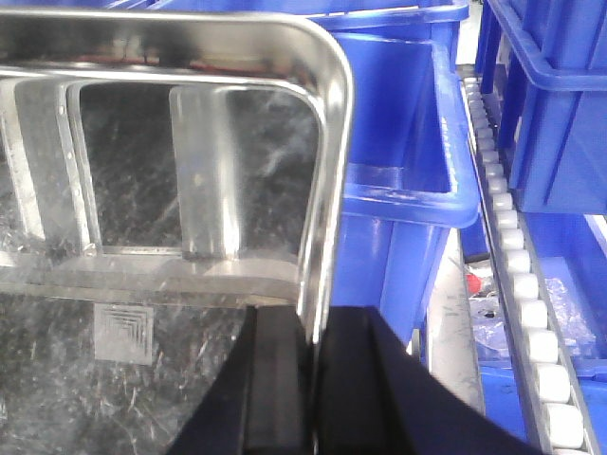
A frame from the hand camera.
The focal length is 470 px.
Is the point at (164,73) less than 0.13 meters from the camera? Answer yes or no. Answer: No.
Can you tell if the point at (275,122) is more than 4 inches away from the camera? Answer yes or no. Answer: Yes.
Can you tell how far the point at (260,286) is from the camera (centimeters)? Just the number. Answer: 21
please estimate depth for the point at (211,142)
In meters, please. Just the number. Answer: 0.20
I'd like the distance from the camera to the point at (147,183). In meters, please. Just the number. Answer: 0.22
